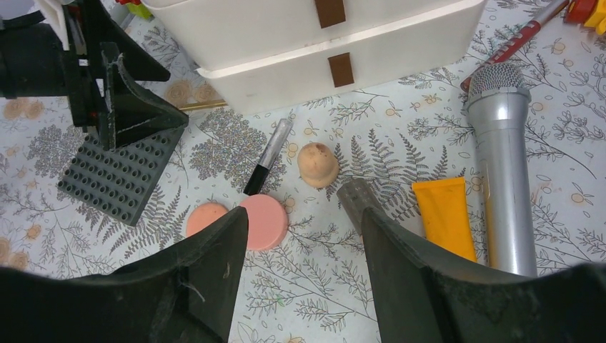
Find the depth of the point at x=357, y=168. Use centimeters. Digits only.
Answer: 31.2
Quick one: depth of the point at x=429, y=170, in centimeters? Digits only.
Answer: 29.5
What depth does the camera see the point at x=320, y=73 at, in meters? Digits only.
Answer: 0.301
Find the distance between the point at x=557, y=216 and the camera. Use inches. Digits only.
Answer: 10.2
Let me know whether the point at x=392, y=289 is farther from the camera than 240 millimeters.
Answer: no
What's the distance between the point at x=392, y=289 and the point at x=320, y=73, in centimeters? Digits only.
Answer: 24.5
